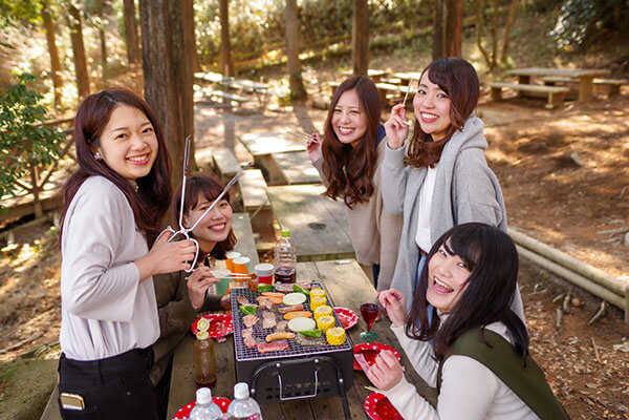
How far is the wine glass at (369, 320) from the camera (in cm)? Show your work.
Endpoints: (369, 303), (369, 341)
Real span ≈ 16.2 cm
Span in pixels = 341 - 303 = 38 px
Focal length ≈ 500 px
Depth = focal length × real span / span in pixels = 500 × 16.2 / 38 = 213.2 cm
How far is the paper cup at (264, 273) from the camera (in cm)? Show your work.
Endpoints: (264, 263), (264, 284)
Real span ≈ 9.7 cm
Span in pixels = 284 - 263 = 21 px
Depth = focal length × real span / span in pixels = 500 × 9.7 / 21 = 231.0 cm
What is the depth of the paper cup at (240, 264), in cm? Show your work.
Endpoints: (241, 256), (241, 274)
Real span ≈ 9.2 cm
Span in pixels = 274 - 256 = 18 px
Depth = focal length × real span / span in pixels = 500 × 9.2 / 18 = 255.6 cm
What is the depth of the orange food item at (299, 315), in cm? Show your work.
Endpoints: (283, 317), (312, 313)
Real span ≈ 11.0 cm
Span in pixels = √((312 - 283)² + (317 - 313)²) = 29 px
Depth = focal length × real span / span in pixels = 500 × 11.0 / 29 = 189.7 cm
